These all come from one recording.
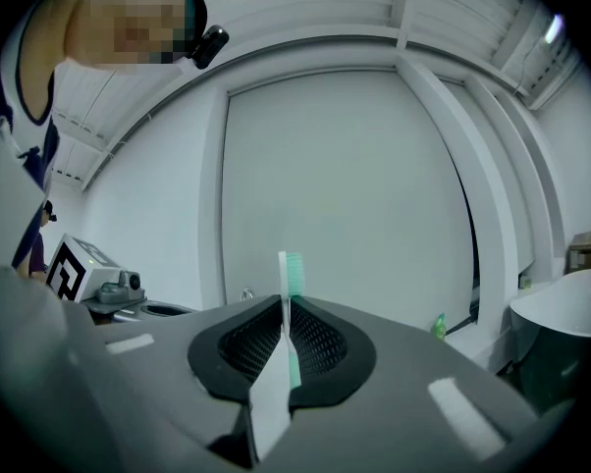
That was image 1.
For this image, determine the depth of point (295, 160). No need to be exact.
about 78 cm

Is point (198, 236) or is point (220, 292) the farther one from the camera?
point (220, 292)

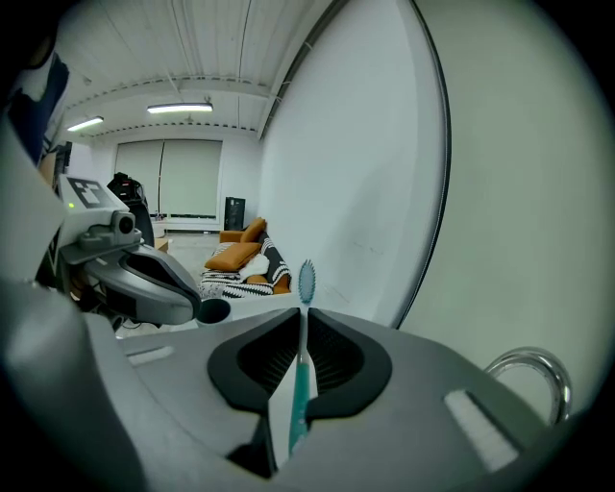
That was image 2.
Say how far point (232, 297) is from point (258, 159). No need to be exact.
about 397 cm

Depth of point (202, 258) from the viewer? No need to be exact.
about 251 cm

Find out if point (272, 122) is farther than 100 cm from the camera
yes

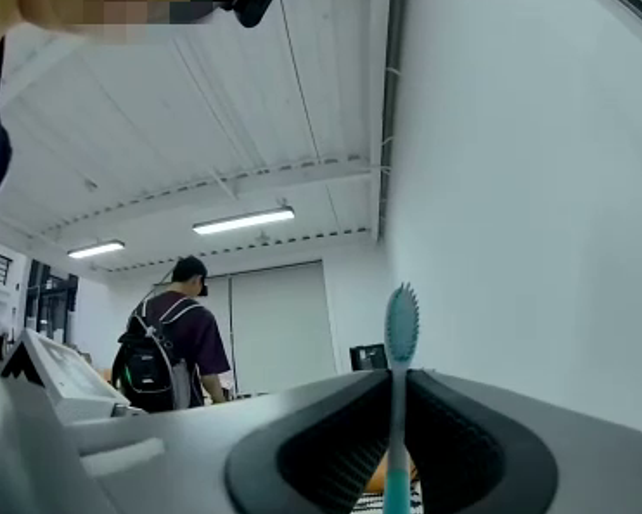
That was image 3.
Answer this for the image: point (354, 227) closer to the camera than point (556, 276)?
no

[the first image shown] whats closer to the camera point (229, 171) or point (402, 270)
point (402, 270)

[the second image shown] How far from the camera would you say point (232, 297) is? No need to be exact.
about 78 cm

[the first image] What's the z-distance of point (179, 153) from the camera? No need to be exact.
about 75 cm

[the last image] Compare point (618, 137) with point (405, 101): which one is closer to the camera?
point (618, 137)

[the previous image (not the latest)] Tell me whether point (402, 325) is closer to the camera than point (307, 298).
no

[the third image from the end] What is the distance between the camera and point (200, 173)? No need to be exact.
about 68 cm

